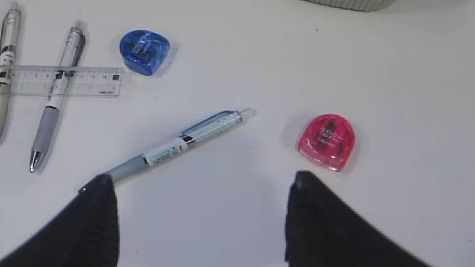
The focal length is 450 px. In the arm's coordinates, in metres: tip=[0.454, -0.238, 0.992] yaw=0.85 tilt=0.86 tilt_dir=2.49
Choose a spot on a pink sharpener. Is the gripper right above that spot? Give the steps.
Pink sharpener: pixel (329, 141)
Where the gripper would land: (219, 254)
Gap right in the image ≈ 0.084 m
Gap up in the image ≈ 0.078 m
Image right, in the arm's axes = (cos(yaw), sin(yaw)) = (cos(0.85), sin(0.85)) = (0.660, 0.751)
Image up, in the arm's axes = (-sin(yaw), cos(yaw)) = (-0.751, 0.660)
Move = gap right × image right + gap up × image up = 0.084 × (0.660, 0.751) + 0.078 × (-0.751, 0.660) = (-0.003, 0.115) m
New position = tip + move = (0.454, -0.238) + (-0.003, 0.115) = (0.451, -0.123) m
Distance to move = √((-0.003)² + 0.115²) = 0.115 m
Lined up (within 0.02 m)? 0.115 ≥ 0.02, so no
